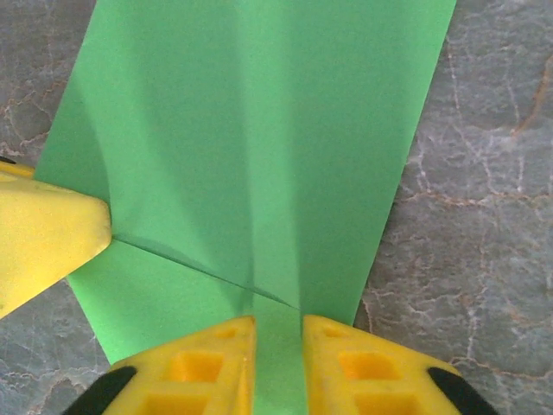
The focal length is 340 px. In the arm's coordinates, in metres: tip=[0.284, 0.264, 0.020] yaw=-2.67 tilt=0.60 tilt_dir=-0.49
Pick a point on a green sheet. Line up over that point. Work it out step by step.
Green sheet: at (240, 130)
Spot straight below the gripper: (283, 329)
Gap right in the image ~ -0.013 m
Gap up in the image ~ 0.057 m
Image right, in the arm's axes = (cos(yaw), sin(yaw)) = (cos(-2.67), sin(-2.67)) = (-0.891, -0.454)
Image up, in the arm's axes = (-sin(yaw), cos(yaw)) = (0.454, -0.891)
Move = gap right * image right + gap up * image up = -0.013 * (-0.891, -0.454) + 0.057 * (0.454, -0.891) = (0.037, -0.045) m
Target = tip + move = (0.284, 0.264) + (0.037, -0.045) = (0.321, 0.219) m
Length of the move = sqrt(0.037**2 + (-0.045)**2) = 0.058 m
Lined up already (within 0.02 m)? 0.058 >= 0.02, so no
